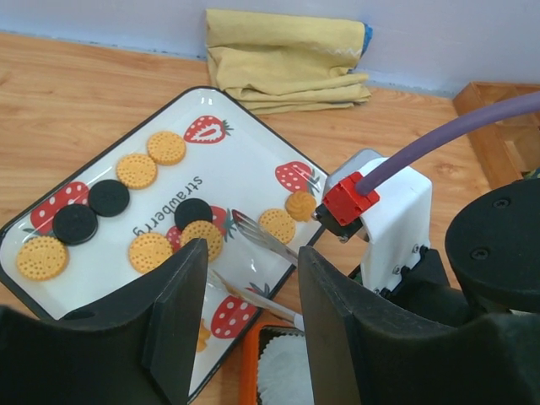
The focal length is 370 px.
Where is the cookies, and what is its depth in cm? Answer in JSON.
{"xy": [151, 251], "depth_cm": 40.5}
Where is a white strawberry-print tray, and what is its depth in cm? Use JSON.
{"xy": [243, 161], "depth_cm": 49.1}
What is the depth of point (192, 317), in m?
0.119
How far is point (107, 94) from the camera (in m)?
0.492
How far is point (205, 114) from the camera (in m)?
0.508
